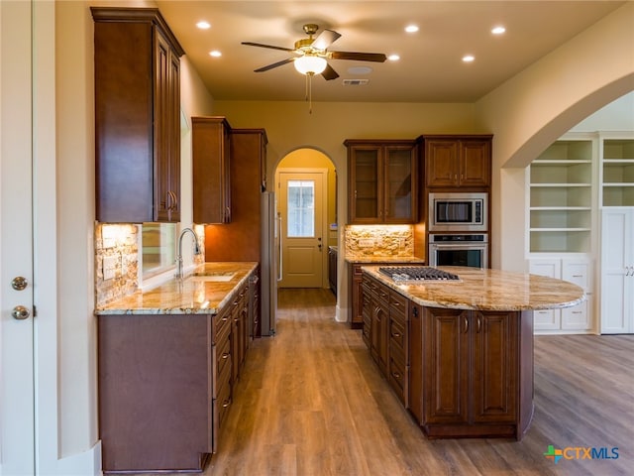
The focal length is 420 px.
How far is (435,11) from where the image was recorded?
333 cm

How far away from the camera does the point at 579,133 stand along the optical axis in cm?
510

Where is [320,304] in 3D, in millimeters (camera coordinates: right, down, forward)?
(59, 1146, 7215)

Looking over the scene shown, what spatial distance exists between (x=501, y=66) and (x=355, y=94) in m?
1.78

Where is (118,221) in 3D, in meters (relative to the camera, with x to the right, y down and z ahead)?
(-1.07, -0.09, 2.28)

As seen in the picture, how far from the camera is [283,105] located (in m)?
5.84

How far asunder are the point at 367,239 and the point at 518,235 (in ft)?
6.39

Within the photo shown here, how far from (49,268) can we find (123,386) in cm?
74

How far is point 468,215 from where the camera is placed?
5.39m

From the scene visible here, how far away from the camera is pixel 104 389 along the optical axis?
7.43ft

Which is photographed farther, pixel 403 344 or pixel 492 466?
pixel 403 344

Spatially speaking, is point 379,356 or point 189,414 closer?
point 189,414

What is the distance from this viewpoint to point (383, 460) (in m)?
2.42

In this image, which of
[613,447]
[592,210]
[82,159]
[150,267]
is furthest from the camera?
[592,210]

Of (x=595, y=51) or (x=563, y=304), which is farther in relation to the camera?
(x=595, y=51)

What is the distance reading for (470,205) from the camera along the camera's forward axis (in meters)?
5.39

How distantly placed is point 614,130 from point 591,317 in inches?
90.5

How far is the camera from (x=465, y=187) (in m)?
5.41

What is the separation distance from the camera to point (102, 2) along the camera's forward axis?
2.26 meters

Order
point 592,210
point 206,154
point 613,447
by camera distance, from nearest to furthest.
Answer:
point 613,447 < point 206,154 < point 592,210

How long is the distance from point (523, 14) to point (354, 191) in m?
2.86

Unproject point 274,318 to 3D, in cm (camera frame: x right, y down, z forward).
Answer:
(-53, 102, 531)

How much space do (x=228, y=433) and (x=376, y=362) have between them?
1.64m
